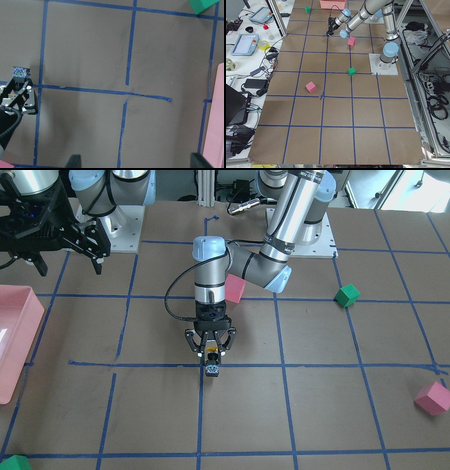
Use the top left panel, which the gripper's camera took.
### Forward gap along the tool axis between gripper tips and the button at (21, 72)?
Around 283 millimetres to go.

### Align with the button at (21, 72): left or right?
My answer: left.

